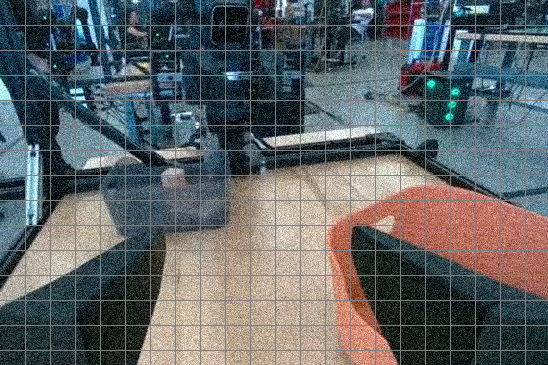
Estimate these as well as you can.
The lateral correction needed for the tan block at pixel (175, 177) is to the left.
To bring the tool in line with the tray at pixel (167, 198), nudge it left.
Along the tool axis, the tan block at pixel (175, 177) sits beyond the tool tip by 40.5 cm.
